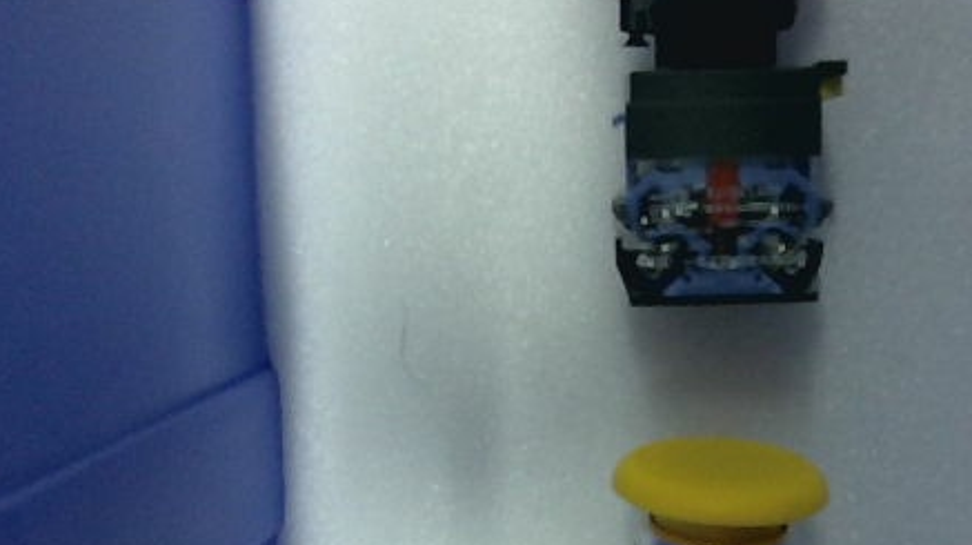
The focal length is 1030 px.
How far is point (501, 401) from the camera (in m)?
0.211
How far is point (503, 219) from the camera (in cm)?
20.7
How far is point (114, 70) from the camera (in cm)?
15.4
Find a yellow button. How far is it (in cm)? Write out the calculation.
Location: (721, 481)
Endpoints: (615, 483), (826, 483)
Size in the image = 826 - 615 = 211 px
True size ~ 4.0 cm
Distance = focal length * true size / size in the image = 1030 * 4.0 / 211 = 19.5 cm
